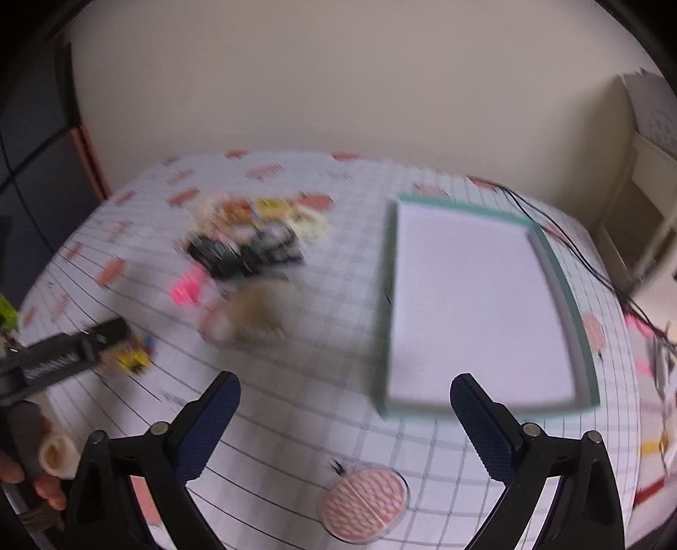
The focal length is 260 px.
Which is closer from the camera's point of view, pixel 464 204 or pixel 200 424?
pixel 200 424

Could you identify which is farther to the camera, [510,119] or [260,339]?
[510,119]

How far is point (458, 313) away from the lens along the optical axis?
0.249 meters

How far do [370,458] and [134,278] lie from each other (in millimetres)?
387

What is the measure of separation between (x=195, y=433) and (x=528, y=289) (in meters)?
0.349

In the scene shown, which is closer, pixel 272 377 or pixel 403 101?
pixel 272 377

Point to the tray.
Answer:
(590,368)

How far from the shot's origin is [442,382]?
207 mm

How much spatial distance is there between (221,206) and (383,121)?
39.0cm

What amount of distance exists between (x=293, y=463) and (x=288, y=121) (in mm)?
657

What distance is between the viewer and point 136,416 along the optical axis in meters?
0.180

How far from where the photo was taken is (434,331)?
0.238m

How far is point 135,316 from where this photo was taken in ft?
0.839

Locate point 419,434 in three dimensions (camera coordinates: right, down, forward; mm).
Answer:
(61, 109, 182)

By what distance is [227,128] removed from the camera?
55.9 centimetres

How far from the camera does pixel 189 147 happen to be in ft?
2.077

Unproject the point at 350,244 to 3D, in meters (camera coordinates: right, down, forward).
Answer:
(0.009, -0.067, 0.318)

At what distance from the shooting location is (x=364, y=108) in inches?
17.62
